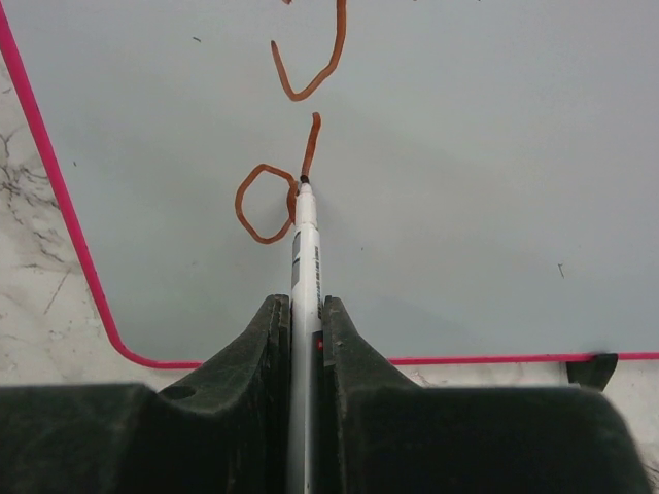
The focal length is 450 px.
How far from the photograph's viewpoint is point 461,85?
0.172 metres

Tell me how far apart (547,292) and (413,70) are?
142mm

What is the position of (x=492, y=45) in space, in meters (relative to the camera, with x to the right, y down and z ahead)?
(0.060, -0.074, 0.164)

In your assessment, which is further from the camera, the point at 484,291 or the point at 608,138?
the point at 484,291

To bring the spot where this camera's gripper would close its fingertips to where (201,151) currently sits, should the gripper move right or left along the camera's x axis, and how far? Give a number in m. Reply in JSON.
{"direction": "left", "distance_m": 0.046}

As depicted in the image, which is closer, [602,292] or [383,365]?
[383,365]

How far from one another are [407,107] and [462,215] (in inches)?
2.33

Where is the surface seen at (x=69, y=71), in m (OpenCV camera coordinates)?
(-0.095, -0.064, 0.162)

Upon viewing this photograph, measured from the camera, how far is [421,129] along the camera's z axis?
0.181m

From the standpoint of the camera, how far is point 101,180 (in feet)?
0.615

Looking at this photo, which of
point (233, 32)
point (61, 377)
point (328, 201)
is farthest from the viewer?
point (61, 377)

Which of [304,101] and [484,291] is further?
[484,291]

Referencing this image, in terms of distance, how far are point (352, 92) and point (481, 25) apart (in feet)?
0.167

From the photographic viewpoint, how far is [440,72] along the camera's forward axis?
0.552ft

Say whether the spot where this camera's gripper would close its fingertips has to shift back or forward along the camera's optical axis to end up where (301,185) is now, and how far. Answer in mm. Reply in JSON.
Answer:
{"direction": "forward", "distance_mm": 44}

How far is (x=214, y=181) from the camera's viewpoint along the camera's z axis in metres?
0.190

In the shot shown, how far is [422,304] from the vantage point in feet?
0.779

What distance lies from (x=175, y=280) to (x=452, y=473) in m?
0.208

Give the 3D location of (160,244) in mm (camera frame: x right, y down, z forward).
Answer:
(-79, -1, 207)

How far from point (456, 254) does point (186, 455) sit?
197 mm

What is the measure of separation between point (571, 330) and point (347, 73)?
19.4cm

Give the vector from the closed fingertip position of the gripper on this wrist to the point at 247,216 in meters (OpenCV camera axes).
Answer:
(-0.030, -0.034, 0.052)

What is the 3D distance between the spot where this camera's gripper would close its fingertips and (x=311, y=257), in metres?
0.017

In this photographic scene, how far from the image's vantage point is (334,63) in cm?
16.5

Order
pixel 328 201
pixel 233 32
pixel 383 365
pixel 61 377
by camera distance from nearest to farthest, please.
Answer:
pixel 383 365 < pixel 233 32 < pixel 328 201 < pixel 61 377

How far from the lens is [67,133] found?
175 mm

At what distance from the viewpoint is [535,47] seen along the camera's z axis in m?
0.165
